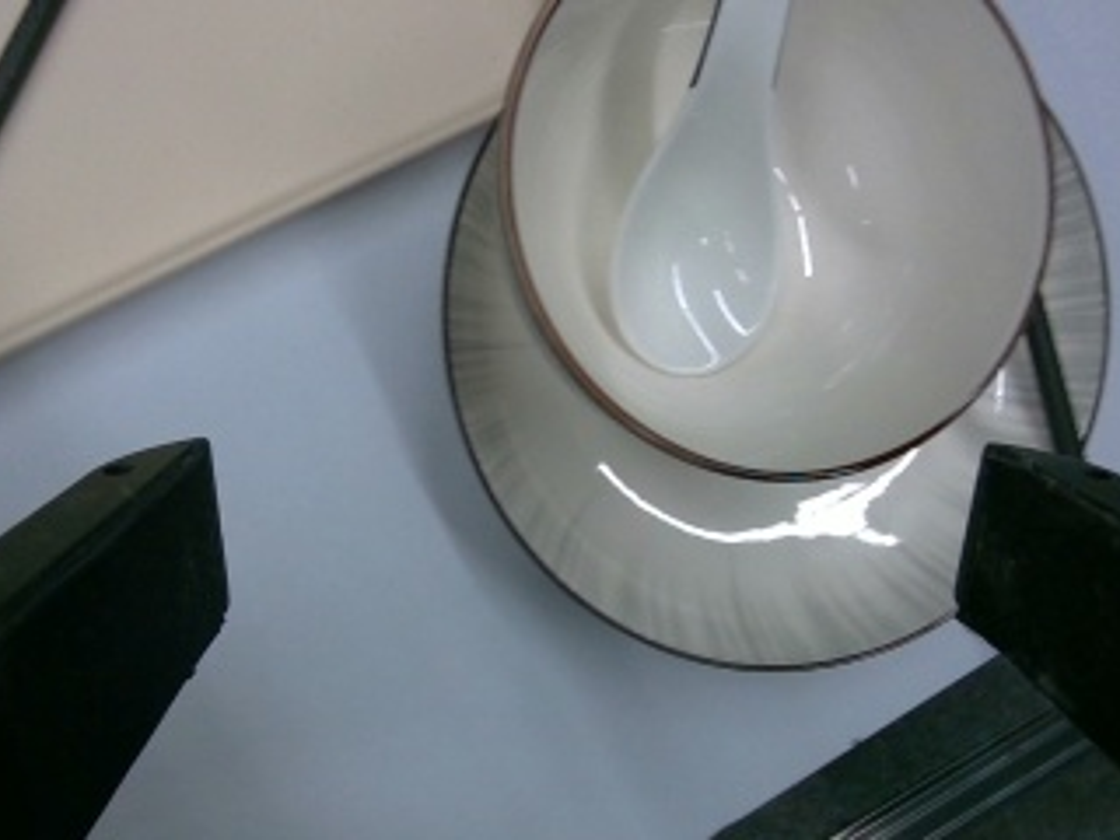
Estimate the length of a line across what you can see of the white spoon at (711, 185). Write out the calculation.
True size ~ 3.3 cm
Edges: (642, 182), (775, 189)
Apparent size = sqrt((775 - 642)**2 + (189 - 182)**2) = 133 px
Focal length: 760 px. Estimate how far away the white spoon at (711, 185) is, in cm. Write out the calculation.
Distance = focal length * true size / apparent size = 760 * 3.3 / 133 = 18.9 cm
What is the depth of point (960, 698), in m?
0.242
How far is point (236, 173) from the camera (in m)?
0.198
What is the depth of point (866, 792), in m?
0.237
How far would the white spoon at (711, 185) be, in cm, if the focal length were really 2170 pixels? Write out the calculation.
Distance = focal length * true size / apparent size = 2170 * 3.3 / 133 = 53.8 cm
